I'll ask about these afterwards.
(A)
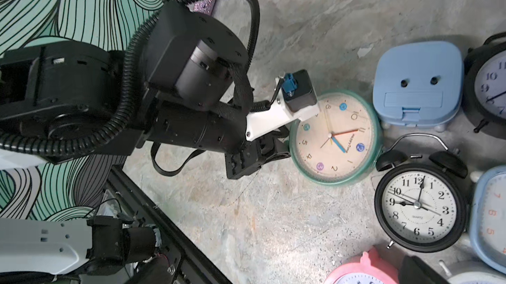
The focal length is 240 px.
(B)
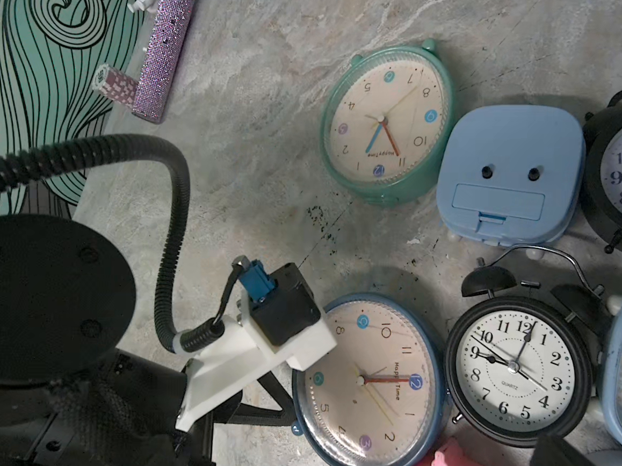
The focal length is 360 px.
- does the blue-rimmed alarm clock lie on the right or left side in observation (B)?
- Right.
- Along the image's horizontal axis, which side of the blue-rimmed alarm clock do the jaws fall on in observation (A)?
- Left.
